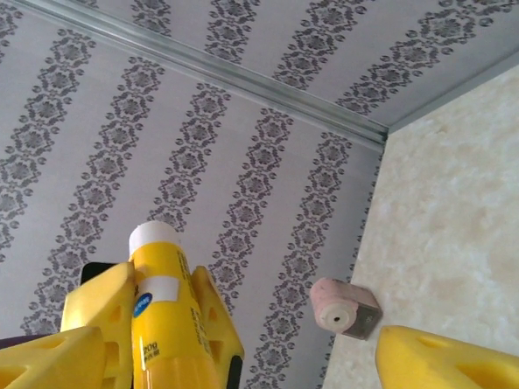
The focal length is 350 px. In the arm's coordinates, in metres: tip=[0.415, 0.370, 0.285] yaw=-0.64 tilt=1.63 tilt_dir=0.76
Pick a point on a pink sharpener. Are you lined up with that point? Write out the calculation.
Pink sharpener: pixel (343, 308)
Spot straight below the gripper: right of the image
Offset right in the image: about -0.128 m
Offset up in the image: about 0.336 m
Image right, in the arm's axes = (cos(yaw), sin(yaw)) = (cos(-0.64), sin(-0.64)) = (0.802, -0.597)
Image up, in the arm's axes = (-sin(yaw), cos(yaw)) = (0.597, 0.802)
Move = offset right * image right + offset up * image up = -0.128 * (0.802, -0.597) + 0.336 * (0.597, 0.802) = (0.098, 0.346) m
New position = tip + move = (0.415, 0.370) + (0.098, 0.346) = (0.513, 0.716) m
Distance to move = sqrt(0.098^2 + 0.346^2) = 0.360 m
Lined up (within 0.02 m)? 0.360 >= 0.02, so no
